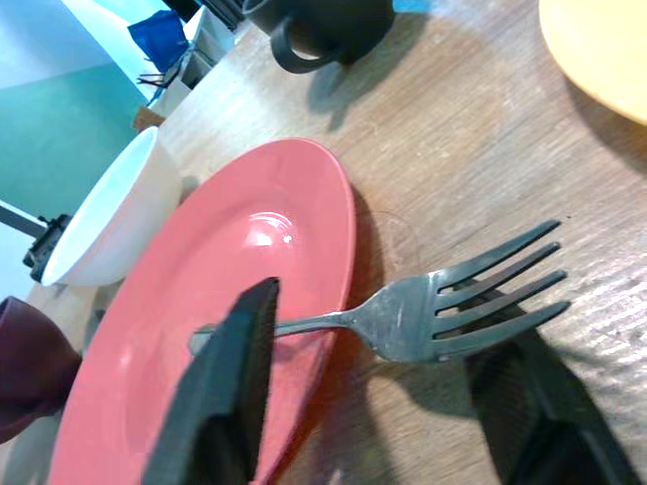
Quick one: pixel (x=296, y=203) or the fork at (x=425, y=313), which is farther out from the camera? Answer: Pixel (x=296, y=203)
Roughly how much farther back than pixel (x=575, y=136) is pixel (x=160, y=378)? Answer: 97 millimetres
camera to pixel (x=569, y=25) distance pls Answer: 127 millimetres
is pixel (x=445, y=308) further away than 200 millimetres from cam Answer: No
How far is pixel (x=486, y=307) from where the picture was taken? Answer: 83 millimetres
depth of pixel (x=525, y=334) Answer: 77 millimetres
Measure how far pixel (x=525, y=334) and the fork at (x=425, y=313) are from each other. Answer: 24 millimetres
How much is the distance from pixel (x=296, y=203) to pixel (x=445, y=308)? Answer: 114 millimetres
